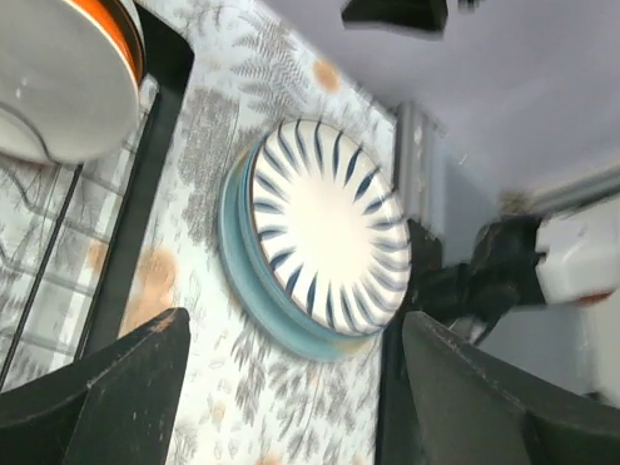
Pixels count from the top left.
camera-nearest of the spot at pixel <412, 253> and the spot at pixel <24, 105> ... the spot at pixel <24, 105>
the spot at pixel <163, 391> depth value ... 12.1 centimetres
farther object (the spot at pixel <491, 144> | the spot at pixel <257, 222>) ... the spot at pixel <491, 144>
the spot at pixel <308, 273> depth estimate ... 41.0 centimetres
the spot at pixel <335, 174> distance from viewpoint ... 47.7 centimetres
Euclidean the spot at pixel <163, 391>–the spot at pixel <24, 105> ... 22.5 centimetres
